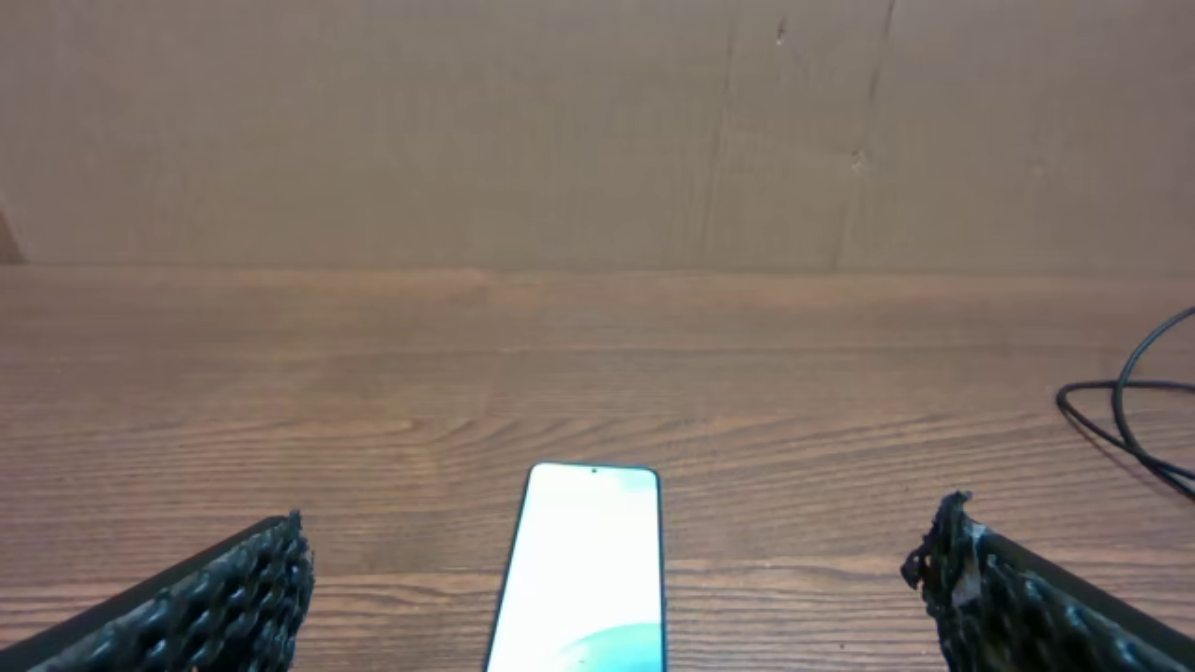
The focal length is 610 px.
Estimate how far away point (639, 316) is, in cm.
53.5
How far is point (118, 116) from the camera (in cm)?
52.5
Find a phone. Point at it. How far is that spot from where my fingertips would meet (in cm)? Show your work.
Where the fingertips would meet: pixel (593, 551), depth ≈ 9.5 cm
Phone: pixel (579, 622), depth ≈ 26.5 cm
Ahead = object depth - fingertip depth = 26.5 - 9.5 = 17.0 cm
Right of the fingertips ≈ -0.8 cm
Down from the fingertips ≈ 9.1 cm
Straight-line distance = sqrt(ahead^2 + right^2 + down^2) = sqrt(17.0^2 + (-0.8)^2 + 9.1^2) = 19.3 cm
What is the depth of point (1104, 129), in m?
0.600
